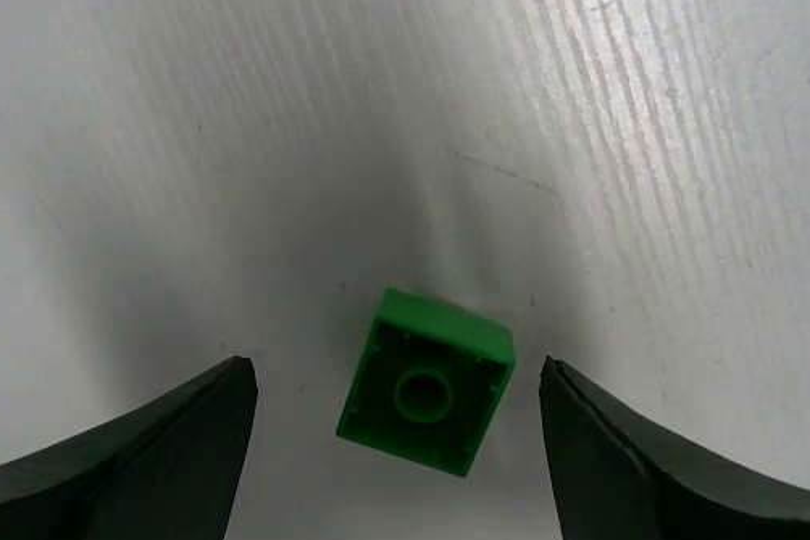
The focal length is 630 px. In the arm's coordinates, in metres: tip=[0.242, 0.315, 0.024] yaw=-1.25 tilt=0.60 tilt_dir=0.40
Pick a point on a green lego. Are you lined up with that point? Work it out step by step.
Green lego: pixel (434, 366)
Going straight down, the gripper lands at: (396, 372)
Error right in the image: about 0.009 m
Error up in the image: about 0.005 m
Image right, in the arm's axes = (cos(yaw), sin(yaw)) = (cos(-1.25), sin(-1.25)) = (0.315, -0.949)
Image up, in the arm's axes = (-sin(yaw), cos(yaw)) = (0.949, 0.315)
Move = error right * image right + error up * image up = 0.009 * (0.315, -0.949) + 0.005 * (0.949, 0.315) = (0.008, -0.007) m
Goal = tip + move = (0.242, 0.315) + (0.008, -0.007) = (0.250, 0.308) m
Distance to move = sqrt(0.008^2 + (-0.007)^2) = 0.011 m
Lined up (within 0.02 m)? 0.011 < 0.02, so yes
